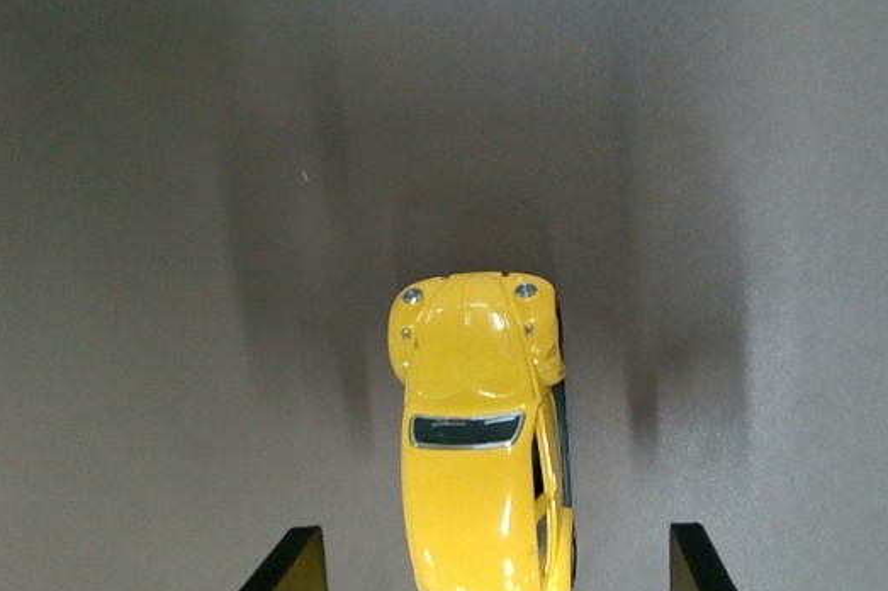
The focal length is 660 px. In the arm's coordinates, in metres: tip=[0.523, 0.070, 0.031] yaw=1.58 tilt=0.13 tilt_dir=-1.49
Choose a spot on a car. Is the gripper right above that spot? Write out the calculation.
Car: pixel (472, 335)
Where the gripper would land: (499, 539)
Gap right in the picture ≈ -0.008 m
Gap up in the picture ≈ 0.050 m
Picture right, in the arm's axes = (cos(yaw), sin(yaw)) = (cos(1.58), sin(1.58)) = (-0.009, 1.000)
Picture up, in the arm's axes = (-sin(yaw), cos(yaw)) = (-1.000, -0.009)
Move = gap right × picture right + gap up × picture up = -0.008 × (-0.009, 1.000) + 0.050 × (-1.000, -0.009) = (-0.050, -0.008) m
Target = tip + move = (0.523, 0.070) + (-0.050, -0.008) = (0.473, 0.062) m
Distance to move = √((-0.050)² + (-0.008)²) = 0.051 m
Lined up (within 0.02 m)? 0.051 ≥ 0.02, so no
